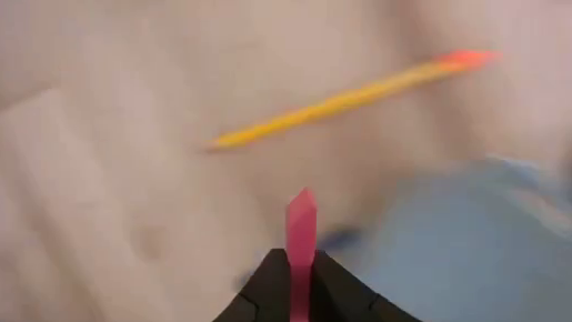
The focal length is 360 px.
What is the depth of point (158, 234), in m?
0.24
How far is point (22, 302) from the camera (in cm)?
24.0
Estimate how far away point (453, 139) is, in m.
0.24
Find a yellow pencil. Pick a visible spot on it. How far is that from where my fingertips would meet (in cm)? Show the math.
Where the fingertips would meet: at (305, 264), depth: about 10.9 cm
Yellow pencil: at (465, 60), depth: about 23.0 cm
Ahead = object depth - fingertip depth = 23.0 - 10.9 = 12.1 cm
Right of the fingertips: about 11.6 cm
Down from the fingertips: about -11.1 cm
Distance = sqrt(ahead^2 + right^2 + down^2) = sqrt(12.1^2 + 11.6^2 + (-11.1)^2) = 20.1 cm
